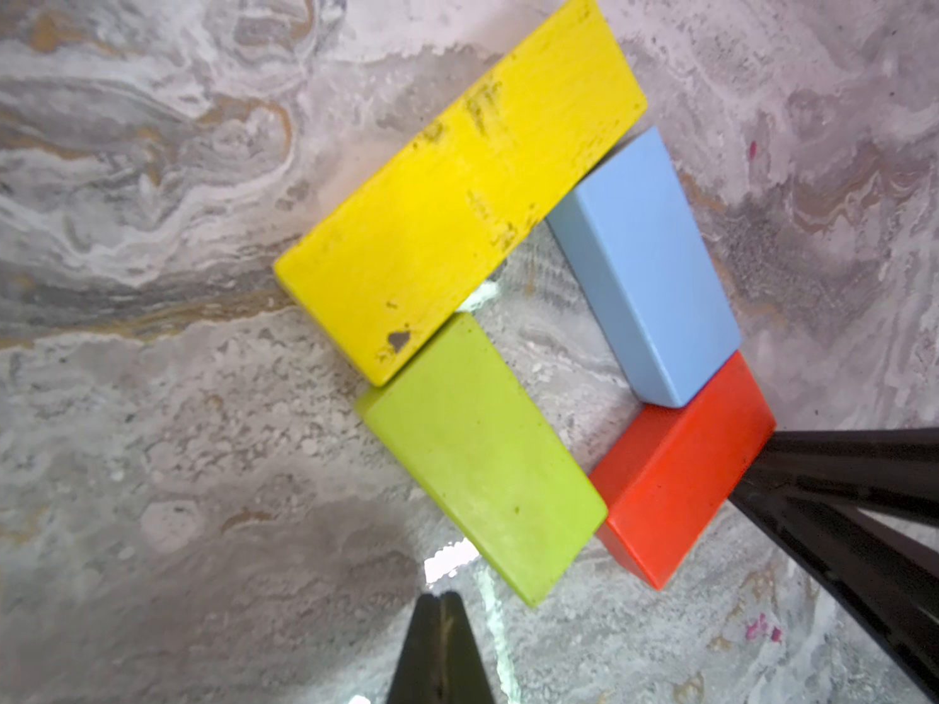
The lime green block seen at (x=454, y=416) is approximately 29 millimetres in width.
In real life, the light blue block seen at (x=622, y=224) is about 60 millimetres long.
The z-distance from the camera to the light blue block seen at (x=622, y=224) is 100 millimetres.
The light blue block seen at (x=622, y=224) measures 32 millimetres across.
